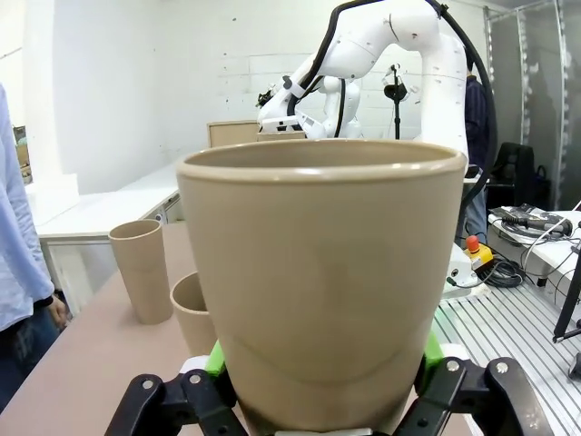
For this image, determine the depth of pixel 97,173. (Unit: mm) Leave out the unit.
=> 1996
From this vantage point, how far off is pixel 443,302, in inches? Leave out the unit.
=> 29.8
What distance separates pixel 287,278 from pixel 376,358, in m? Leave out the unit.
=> 0.035
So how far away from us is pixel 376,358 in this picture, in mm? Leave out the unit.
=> 78
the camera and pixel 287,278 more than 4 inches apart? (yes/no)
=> No.
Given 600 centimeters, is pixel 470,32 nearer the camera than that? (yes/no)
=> Yes.
